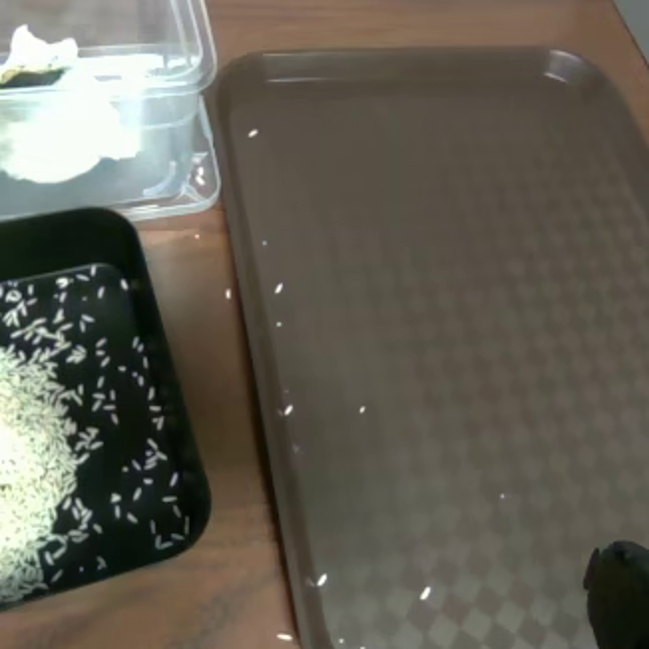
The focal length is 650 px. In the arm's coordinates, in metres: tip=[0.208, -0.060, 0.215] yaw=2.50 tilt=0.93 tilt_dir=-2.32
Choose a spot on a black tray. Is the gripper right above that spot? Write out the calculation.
Black tray: pixel (76, 243)
Spot straight below the gripper: (212, 644)
Error right in the picture: about -0.087 m
Error up in the picture: about 0.200 m
Picture right, in the arm's axes = (cos(yaw), sin(yaw)) = (cos(2.50), sin(2.50)) = (-0.801, 0.598)
Picture up, in the arm's axes = (-sin(yaw), cos(yaw)) = (-0.598, -0.801)
Move = error right * picture right + error up * picture up = -0.087 * (-0.801, 0.598) + 0.200 * (-0.598, -0.801) = (-0.050, -0.212) m
New position = tip + move = (0.208, -0.060) + (-0.050, -0.212) = (0.158, -0.272) m
Distance to move = sqrt((-0.050)^2 + (-0.212)^2) = 0.218 m
Lined up (within 0.02 m)? 0.218 >= 0.02, so no
